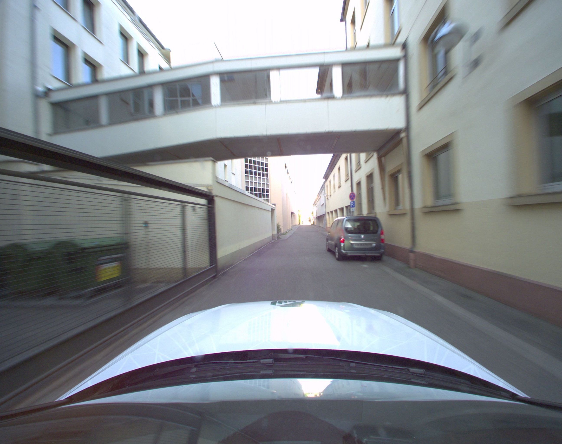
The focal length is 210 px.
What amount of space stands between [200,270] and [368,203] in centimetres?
955

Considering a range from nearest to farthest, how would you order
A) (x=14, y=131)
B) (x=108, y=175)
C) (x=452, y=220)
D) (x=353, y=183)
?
(x=14, y=131) → (x=108, y=175) → (x=452, y=220) → (x=353, y=183)

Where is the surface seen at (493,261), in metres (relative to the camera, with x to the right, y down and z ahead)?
(3.89, 0.75, 3.93)

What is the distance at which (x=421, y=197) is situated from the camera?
6.21m

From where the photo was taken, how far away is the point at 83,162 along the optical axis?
251 centimetres

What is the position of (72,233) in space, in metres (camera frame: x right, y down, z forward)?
(-6.70, 0.40, 6.64)

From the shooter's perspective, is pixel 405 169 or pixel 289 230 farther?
pixel 289 230

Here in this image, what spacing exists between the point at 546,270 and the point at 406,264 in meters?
4.03

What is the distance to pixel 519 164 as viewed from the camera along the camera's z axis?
3.38m

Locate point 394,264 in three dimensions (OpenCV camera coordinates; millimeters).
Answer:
(3804, 1480, 7268)

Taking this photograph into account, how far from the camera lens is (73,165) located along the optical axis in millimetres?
2381

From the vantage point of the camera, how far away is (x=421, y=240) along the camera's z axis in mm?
6340

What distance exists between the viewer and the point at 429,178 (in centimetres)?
597

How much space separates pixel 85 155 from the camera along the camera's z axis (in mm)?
2574

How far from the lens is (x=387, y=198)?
8889mm

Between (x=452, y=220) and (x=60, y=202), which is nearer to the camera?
(x=452, y=220)

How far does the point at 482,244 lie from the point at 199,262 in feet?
22.3

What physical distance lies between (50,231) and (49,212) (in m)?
0.59

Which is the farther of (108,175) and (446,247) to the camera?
(446,247)

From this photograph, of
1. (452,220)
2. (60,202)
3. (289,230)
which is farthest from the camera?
(289,230)

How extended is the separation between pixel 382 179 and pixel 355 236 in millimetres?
2978

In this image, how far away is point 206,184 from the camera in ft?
20.4

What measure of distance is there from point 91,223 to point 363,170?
12356mm
